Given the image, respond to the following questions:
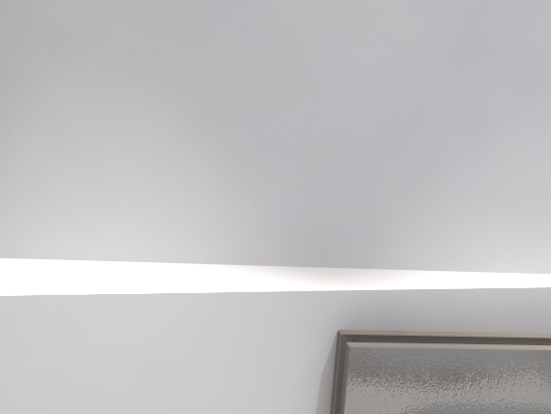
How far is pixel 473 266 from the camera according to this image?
1.81 meters

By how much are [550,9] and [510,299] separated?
578 mm

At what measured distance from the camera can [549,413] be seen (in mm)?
1663

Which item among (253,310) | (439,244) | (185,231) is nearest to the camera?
(253,310)

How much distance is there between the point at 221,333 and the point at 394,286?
0.35 meters

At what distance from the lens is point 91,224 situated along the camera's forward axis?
1.64 m

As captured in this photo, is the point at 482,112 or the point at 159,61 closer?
the point at 159,61

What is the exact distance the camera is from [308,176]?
5.57ft

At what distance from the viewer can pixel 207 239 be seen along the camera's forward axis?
1.69m

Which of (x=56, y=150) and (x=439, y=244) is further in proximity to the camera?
(x=439, y=244)

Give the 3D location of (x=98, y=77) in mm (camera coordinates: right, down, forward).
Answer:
(-330, -240, 1572)

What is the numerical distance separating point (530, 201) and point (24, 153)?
40.2 inches

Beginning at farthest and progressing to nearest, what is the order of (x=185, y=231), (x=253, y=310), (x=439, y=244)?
(x=439, y=244) → (x=185, y=231) → (x=253, y=310)

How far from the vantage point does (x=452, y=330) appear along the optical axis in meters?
1.71

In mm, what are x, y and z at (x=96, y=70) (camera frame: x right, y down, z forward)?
(-333, -254, 1568)

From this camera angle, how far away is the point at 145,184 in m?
1.64

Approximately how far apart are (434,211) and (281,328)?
0.41 metres

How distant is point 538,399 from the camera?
1654mm

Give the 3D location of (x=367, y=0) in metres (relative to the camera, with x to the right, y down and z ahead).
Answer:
(0.18, -0.39, 1.63)

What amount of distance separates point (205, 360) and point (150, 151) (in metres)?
0.40

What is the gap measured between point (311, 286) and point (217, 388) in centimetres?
26

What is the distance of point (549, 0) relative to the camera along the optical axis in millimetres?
1704

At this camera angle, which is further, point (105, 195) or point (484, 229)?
point (484, 229)
